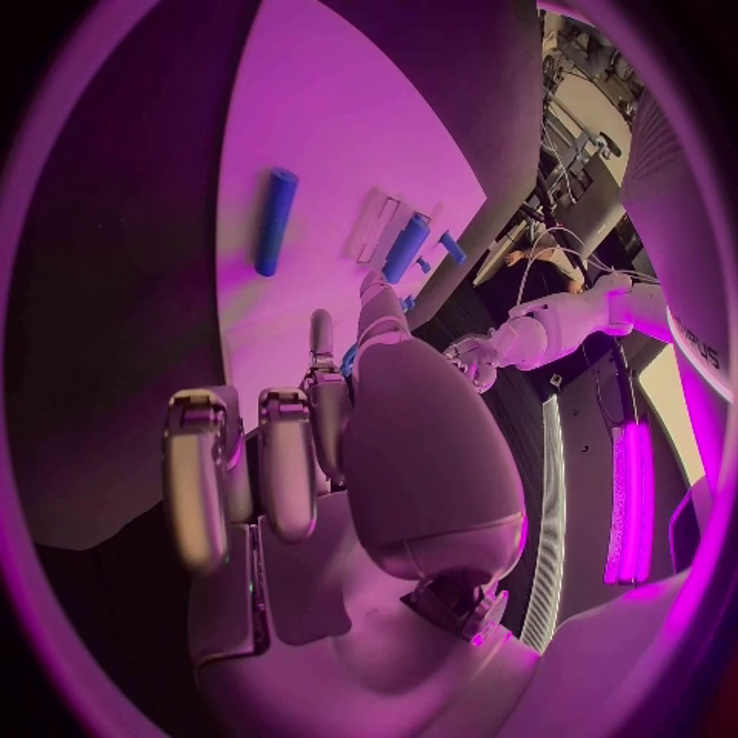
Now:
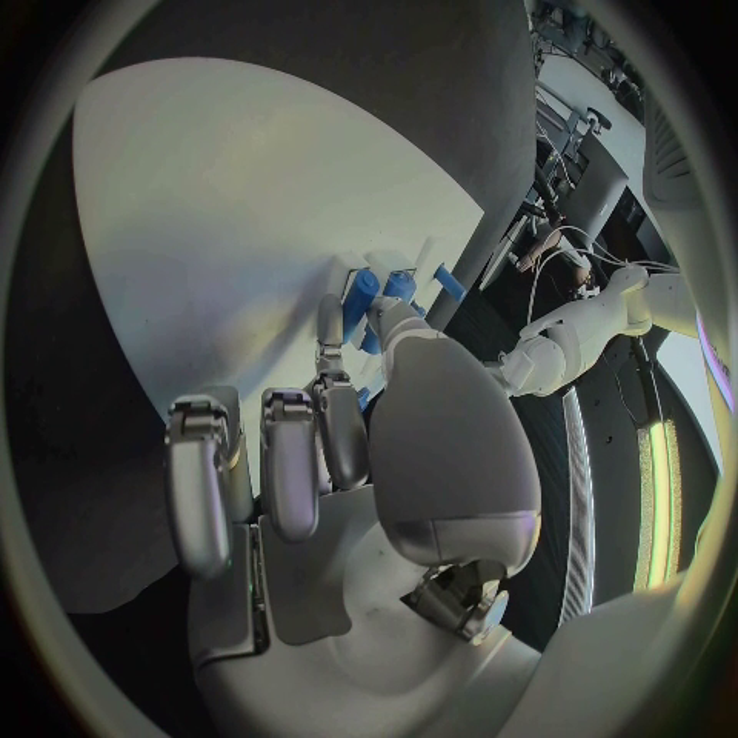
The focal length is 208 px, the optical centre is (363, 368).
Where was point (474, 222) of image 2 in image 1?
[477, 203]
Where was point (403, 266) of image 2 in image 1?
[422, 211]
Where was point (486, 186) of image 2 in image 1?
[490, 174]
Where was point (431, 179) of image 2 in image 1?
[448, 152]
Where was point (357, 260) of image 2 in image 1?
[392, 193]
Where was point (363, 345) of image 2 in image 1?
[382, 270]
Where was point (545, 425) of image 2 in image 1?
[524, 424]
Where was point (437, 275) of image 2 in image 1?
[443, 240]
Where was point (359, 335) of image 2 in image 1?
[380, 261]
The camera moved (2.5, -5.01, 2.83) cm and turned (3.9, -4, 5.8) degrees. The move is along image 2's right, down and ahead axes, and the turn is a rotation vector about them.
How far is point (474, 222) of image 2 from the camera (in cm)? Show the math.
In image 1: (477, 203)
Lens distortion: too large to triangulate
Depth ≈ 24.3 cm
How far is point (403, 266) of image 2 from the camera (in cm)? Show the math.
In image 1: (422, 211)
Lens distortion: too large to triangulate
Depth ≈ 14.0 cm
